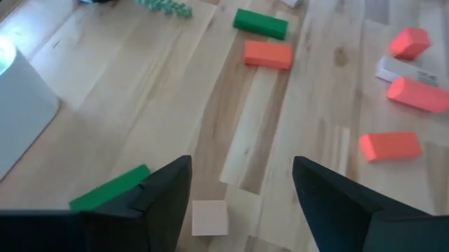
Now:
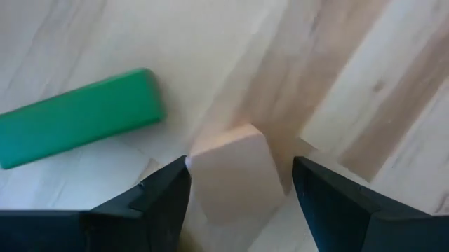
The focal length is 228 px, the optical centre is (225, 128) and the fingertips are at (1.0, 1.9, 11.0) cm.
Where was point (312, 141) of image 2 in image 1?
[225, 181]
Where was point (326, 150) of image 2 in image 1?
[233, 183]
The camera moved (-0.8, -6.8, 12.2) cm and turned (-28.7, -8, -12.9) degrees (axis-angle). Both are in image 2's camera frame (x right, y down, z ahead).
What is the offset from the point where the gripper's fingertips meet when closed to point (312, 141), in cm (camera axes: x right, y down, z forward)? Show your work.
In image 1: (225, 181)
Lens distortion: small
With the camera's turn undone = (225, 181) rotated by (28.7, 8, 12.9) degrees = (259, 67)
Parallax in y = 67 − 141 = -74 px
Pixels from centre = 67 − 128 = -61 px
Depth = (focal length × move down − pixels from centre × move ahead) ÷ parallax = (228 × (-6.8) − (-61) × 12.2) ÷ (-74) = (-1550.4 − (-744.2)) ÷ (-74) = -806.2 ÷ (-74) = 10.9 cm
Right of the camera = (x − centre x) × depth ÷ focal length = (312 − 225) × 10.9 ÷ 228 = 4.2 cm
Down from the camera = (y − centre y) × depth ÷ focal length = (141 − 128) × 10.9 ÷ 228 = 0.6 cm
From the fingertips = (right, down, depth) − fingertips = (4.2, 0.6, 10.9) − (1.0, 1.9, 11.0) = (3.2, -1.3, -0.1) cm
Between the fingers? maybe
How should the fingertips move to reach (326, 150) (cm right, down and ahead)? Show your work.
In image 1: (233, 183)
Lens distortion: small
With the camera's turn undone = (233, 183) rotated by (28.7, 8, 12.9) degrees = (266, 71)
Parallax in y = 71 − 150 = -79 px
Pixels from centre = 71 − 128 = -57 px
Depth = (focal length × move down − pixels from centre × move ahead) ÷ parallax = (228 × (-6.8) − (-57) × 12.2) ÷ (-79) = (-1550.4 − (-695.4)) ÷ (-79) = -855 ÷ (-79) = 10.8 cm
Right of the camera = (x − centre x) × depth ÷ focal length = (326 − 225) × 10.8 ÷ 228 = 4.8 cm
Down from the camera = (y − centre y) × depth ÷ focal length = (150 − 128) × 10.8 ÷ 228 = 1.0 cm
From the fingertips = (right, down, depth) − fingertips = (4.8, 1.0, 10.8) − (1.0, 1.9, 11.0) = (3.8, -0.9, -0.2) cm
Between the fingers? maybe
